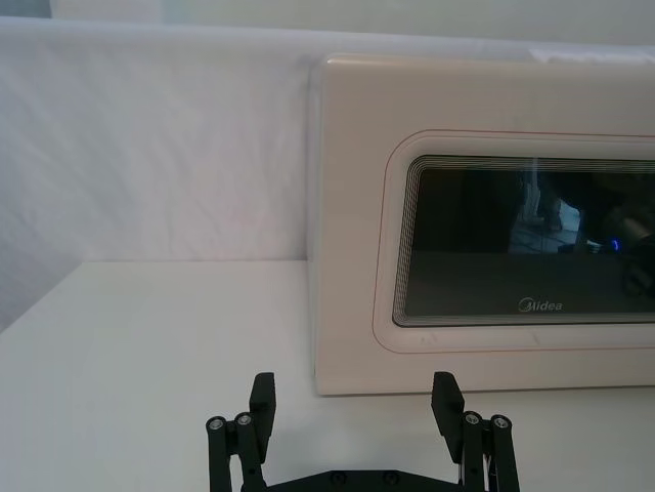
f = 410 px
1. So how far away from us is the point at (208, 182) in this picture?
About 0.532 m from the camera.
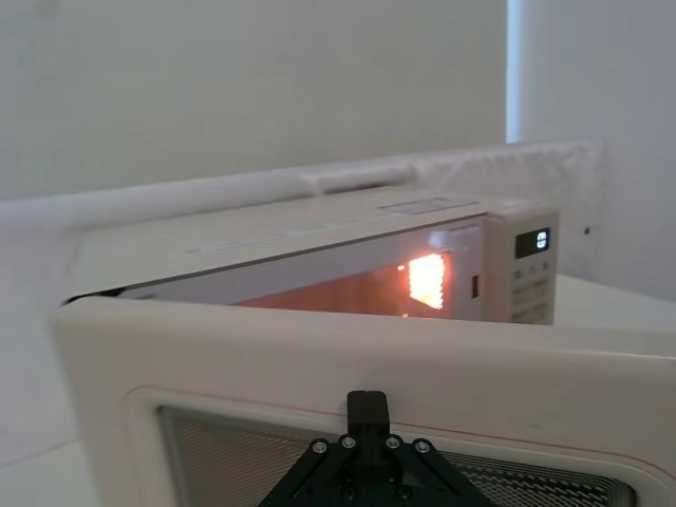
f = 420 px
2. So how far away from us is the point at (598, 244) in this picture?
About 0.959 m from the camera.
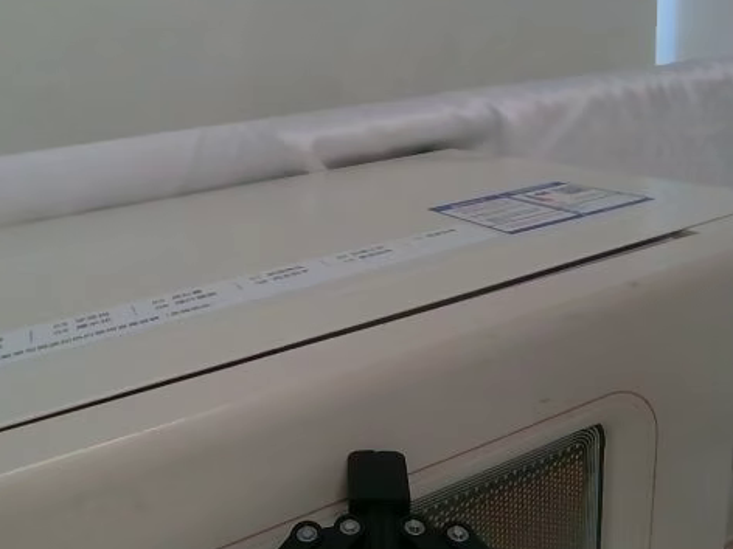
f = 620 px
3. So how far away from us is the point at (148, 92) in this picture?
About 0.495 m from the camera.
